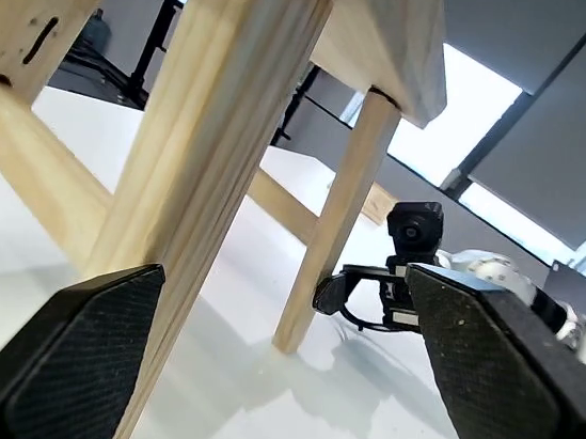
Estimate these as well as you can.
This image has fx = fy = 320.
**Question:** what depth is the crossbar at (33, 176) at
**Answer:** approximately 16 centimeters

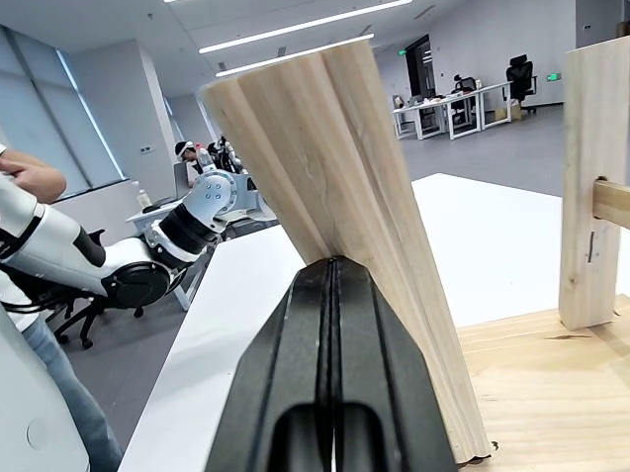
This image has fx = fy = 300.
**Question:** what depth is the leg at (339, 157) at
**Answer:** approximately 9 centimeters

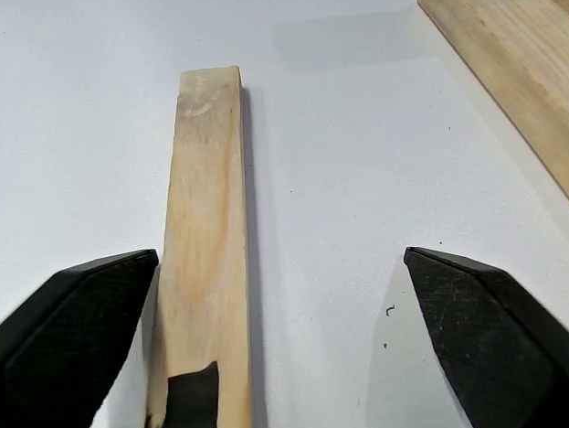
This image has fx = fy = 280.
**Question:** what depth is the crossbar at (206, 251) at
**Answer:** approximately 9 centimeters

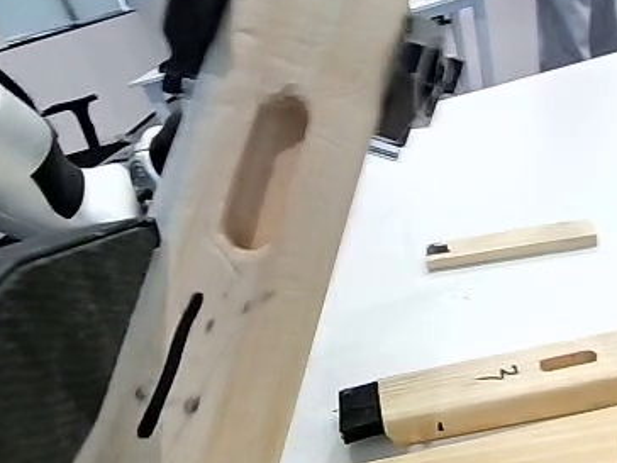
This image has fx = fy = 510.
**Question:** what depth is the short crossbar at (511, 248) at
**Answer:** approximately 39 centimeters

